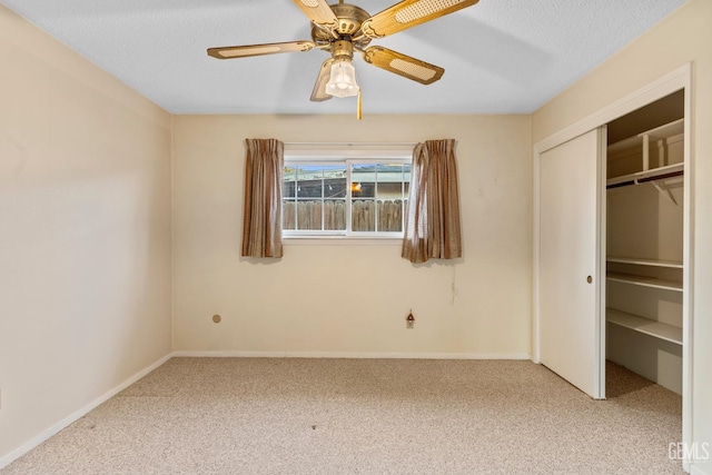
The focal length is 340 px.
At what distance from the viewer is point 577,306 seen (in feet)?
8.48

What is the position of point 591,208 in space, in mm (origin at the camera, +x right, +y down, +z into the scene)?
(1703, -209, 2438)

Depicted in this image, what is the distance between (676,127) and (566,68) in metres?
0.82

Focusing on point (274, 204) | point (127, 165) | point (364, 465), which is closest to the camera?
point (364, 465)

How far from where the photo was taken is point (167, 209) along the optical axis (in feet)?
10.5

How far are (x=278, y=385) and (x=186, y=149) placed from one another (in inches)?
92.1

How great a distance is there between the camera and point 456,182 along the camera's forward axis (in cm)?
314

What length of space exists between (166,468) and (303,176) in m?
2.53

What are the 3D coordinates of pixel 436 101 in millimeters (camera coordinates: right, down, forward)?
(701, -1179, 2926)

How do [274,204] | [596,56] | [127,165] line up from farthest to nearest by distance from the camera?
[274,204]
[127,165]
[596,56]

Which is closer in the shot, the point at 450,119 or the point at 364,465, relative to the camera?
the point at 364,465

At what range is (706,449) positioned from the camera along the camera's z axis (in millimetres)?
1597

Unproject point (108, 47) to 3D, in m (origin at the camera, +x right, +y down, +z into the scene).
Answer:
(-1.55, -1.19, 2.11)

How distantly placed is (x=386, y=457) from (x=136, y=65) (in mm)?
2947

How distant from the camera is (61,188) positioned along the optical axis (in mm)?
2049

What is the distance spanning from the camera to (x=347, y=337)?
128 inches

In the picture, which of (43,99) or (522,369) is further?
(522,369)

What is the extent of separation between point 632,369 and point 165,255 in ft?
14.1

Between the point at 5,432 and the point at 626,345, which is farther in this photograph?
the point at 626,345

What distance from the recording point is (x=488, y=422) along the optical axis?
213 centimetres

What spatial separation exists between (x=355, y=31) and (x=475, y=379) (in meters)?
2.62

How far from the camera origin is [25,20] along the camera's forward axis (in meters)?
1.84

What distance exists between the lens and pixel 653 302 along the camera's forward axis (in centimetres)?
271
